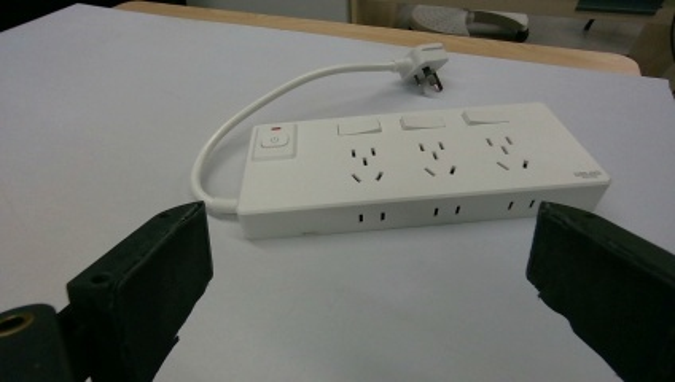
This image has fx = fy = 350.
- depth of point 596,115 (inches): 10.9
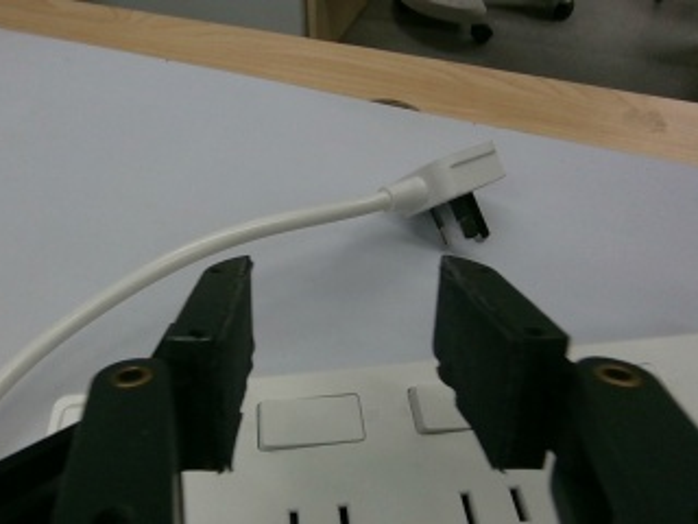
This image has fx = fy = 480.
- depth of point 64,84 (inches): 11.3
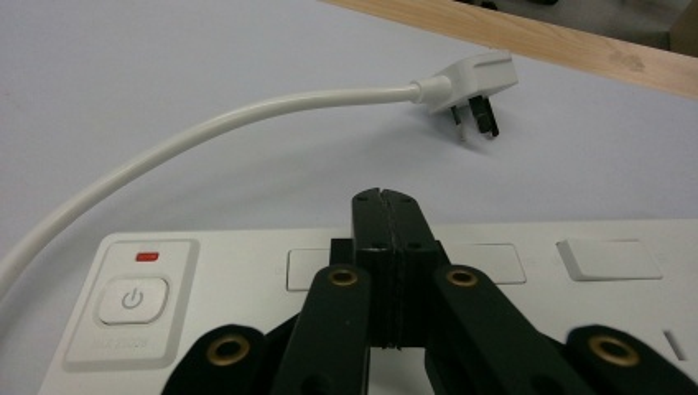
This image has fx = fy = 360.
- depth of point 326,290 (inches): 2.6
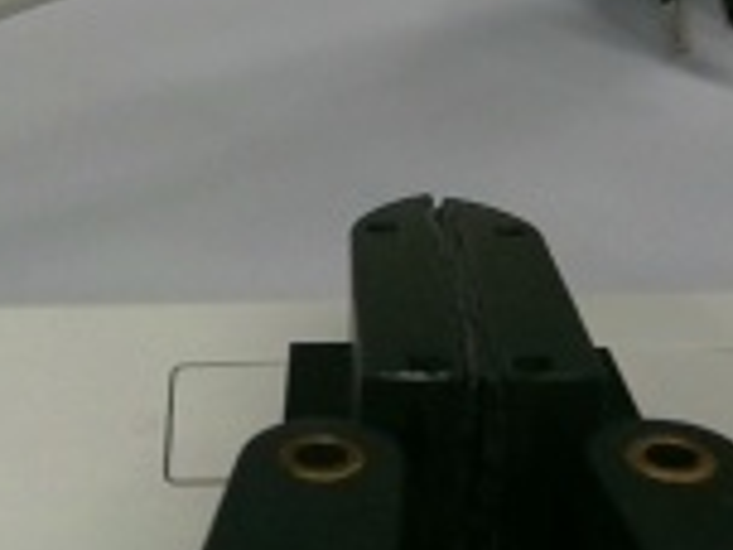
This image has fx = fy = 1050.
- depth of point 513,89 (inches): 6.9
